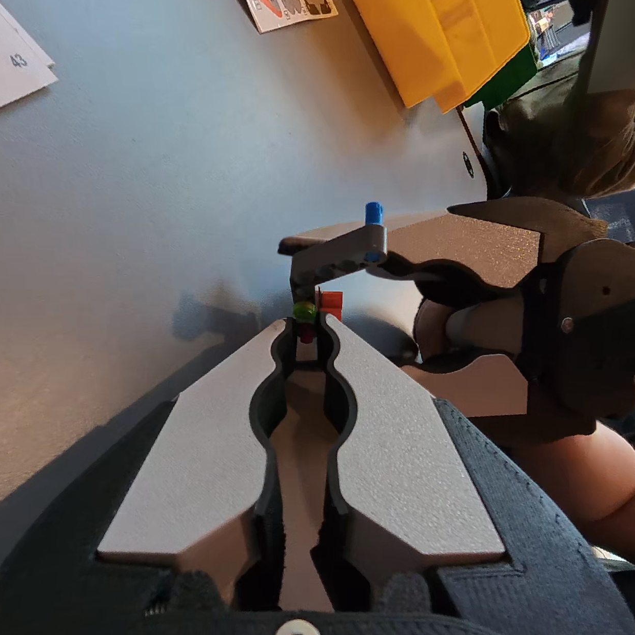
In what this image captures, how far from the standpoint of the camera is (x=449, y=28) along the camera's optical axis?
349 mm

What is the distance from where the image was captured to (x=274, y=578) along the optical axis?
0.417 ft

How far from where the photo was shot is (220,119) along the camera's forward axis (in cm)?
17.9

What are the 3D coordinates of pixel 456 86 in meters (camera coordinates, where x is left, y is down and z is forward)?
(-0.116, -0.189, 0.372)

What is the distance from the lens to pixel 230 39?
7.97 inches

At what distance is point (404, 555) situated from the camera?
0.061 meters

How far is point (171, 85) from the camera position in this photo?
16.2cm

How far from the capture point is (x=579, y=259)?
0.554 feet

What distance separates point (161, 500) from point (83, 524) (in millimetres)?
12

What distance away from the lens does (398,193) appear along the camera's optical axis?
0.327 m

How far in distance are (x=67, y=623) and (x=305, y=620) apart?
0.107ft

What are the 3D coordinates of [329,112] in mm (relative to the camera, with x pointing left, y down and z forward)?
(-6, -121, 266)

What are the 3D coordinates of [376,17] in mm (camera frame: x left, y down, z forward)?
(-46, -235, 360)

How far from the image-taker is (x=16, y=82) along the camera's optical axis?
11.3 centimetres
